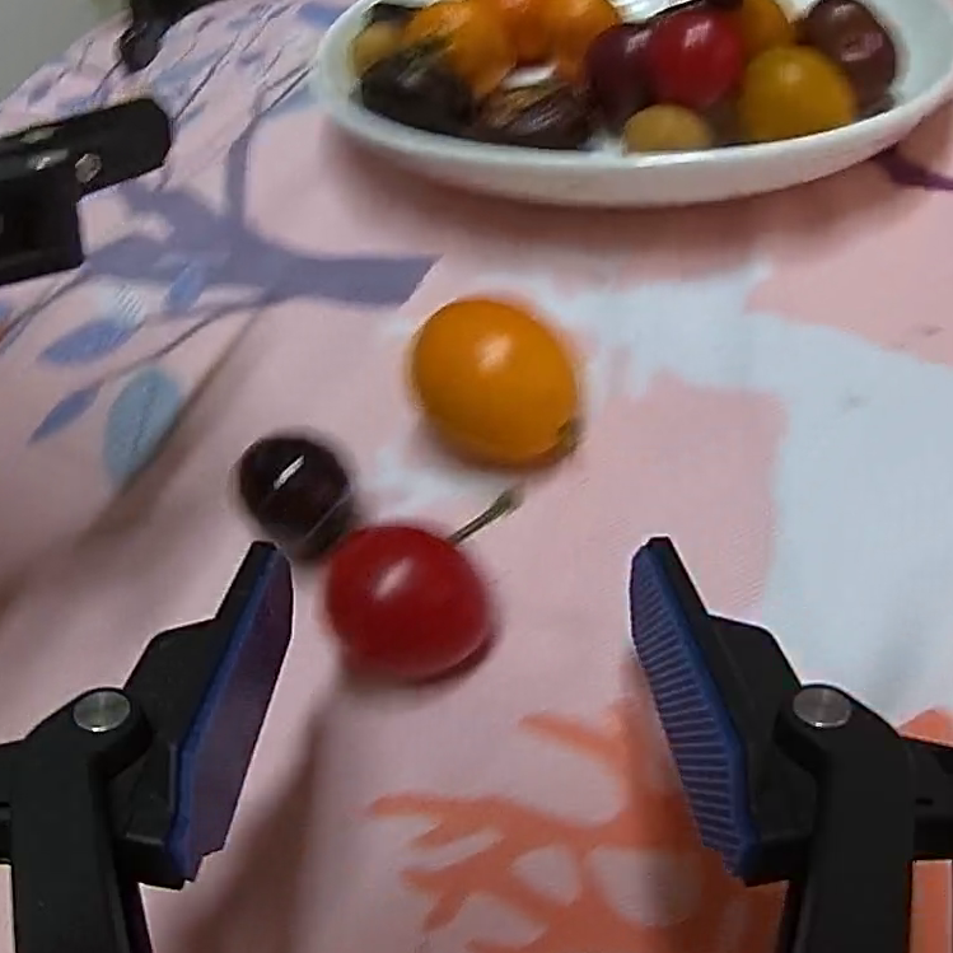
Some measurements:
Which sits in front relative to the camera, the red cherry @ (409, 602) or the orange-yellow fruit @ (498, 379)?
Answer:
The red cherry, it seems.
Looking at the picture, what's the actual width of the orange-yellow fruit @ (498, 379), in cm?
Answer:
About 3.8 centimetres, judging by the image.
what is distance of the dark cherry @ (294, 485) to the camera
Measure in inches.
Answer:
Somewhere near 6.2 inches.
